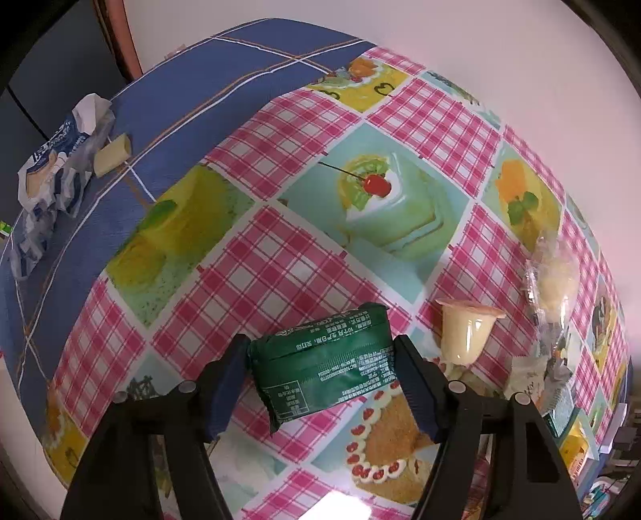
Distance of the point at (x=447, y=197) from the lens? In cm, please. 17.4
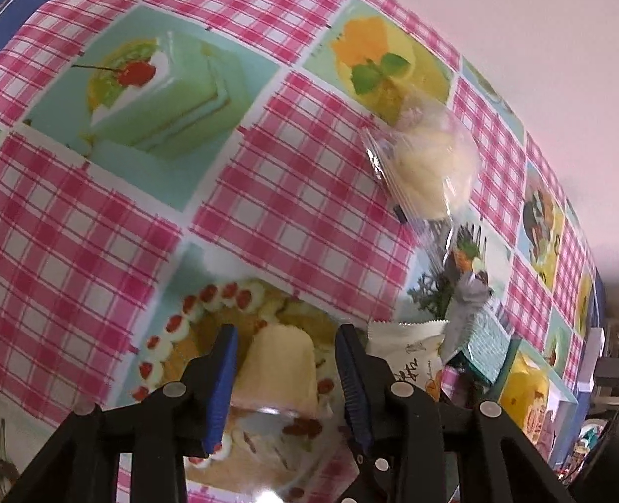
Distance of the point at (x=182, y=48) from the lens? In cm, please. 14.1
